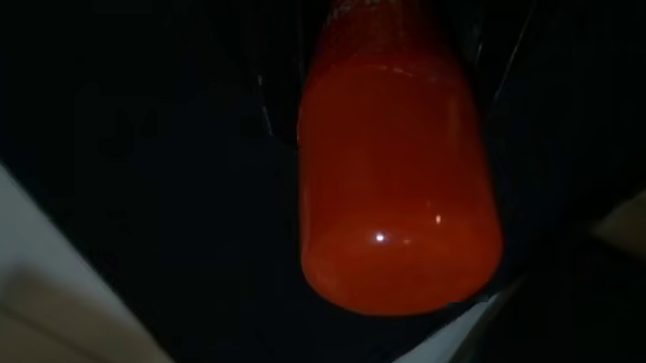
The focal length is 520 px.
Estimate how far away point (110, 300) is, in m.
0.71
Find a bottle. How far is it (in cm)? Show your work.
Position in the image: (402, 230)
Endpoints: (302, 103), (472, 98)
Span in pixels = √((472 − 302)² + (103 − 98)²) = 170 px
Real span ≈ 2.2 cm
Distance = focal length × real span / span in pixels = 520 × 2.2 / 170 = 6.7 cm
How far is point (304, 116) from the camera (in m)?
0.07
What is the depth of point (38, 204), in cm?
66.0
